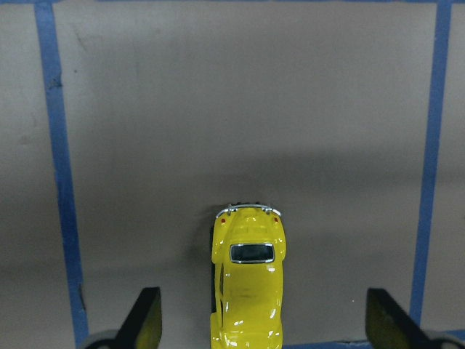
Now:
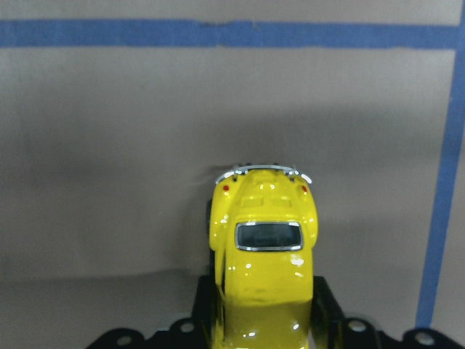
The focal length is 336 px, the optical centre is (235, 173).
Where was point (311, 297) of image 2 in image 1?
on the gripper
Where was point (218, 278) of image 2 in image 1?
on the gripper
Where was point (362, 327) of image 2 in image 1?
on the gripper
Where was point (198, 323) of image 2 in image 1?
on the gripper
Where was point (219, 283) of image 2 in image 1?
on the gripper
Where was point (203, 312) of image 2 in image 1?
on the gripper
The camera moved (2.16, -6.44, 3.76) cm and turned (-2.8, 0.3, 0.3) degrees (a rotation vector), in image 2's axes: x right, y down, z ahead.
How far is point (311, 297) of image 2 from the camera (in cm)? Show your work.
Match in image 1: it moves with the camera, so can't triangulate
Depth ≈ 13.4 cm
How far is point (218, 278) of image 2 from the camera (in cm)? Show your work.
Match in image 1: it moves with the camera, so can't triangulate
Depth ≈ 13.7 cm
